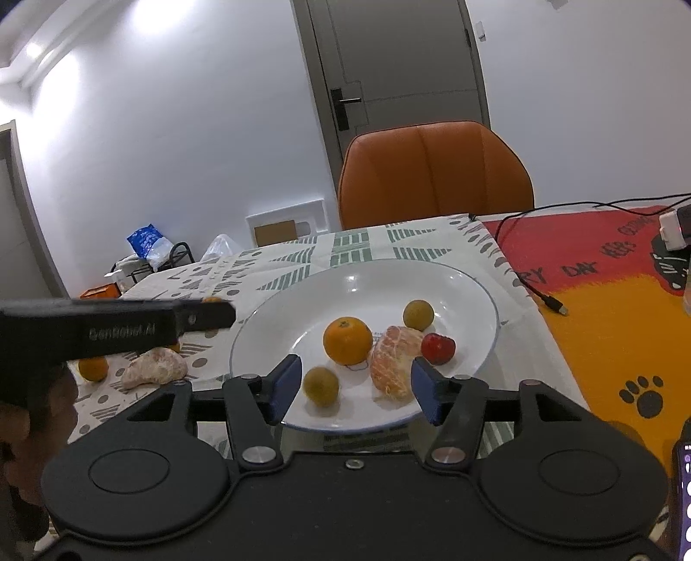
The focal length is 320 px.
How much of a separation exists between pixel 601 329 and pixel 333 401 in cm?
24.2

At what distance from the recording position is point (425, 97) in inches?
57.49

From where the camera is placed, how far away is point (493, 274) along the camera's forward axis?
31.3cm

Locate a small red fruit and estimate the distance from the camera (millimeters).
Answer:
(439, 348), 224 millimeters

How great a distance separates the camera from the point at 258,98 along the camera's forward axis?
149.6 cm

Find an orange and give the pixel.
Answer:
[93, 368]

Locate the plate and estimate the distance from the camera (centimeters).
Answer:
(432, 276), 29.8 centimeters

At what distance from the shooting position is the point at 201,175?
1709 millimetres

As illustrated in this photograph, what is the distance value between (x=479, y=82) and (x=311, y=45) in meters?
0.913

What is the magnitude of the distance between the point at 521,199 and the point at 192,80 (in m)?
1.827

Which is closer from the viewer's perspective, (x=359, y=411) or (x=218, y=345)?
(x=359, y=411)

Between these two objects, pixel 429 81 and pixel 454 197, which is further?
pixel 429 81

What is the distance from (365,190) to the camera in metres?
0.721

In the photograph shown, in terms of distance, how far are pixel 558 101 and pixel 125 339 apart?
1250 mm

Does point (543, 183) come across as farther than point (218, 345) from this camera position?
Yes

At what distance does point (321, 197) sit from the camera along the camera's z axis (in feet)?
5.752

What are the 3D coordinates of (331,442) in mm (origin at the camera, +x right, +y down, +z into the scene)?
(-16, 105, 197)

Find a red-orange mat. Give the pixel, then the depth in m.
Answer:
(613, 311), 0.241 m

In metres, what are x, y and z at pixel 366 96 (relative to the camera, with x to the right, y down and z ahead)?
(0.060, -0.986, 1.478)

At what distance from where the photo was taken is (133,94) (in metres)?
1.427

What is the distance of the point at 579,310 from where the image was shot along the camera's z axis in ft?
0.844
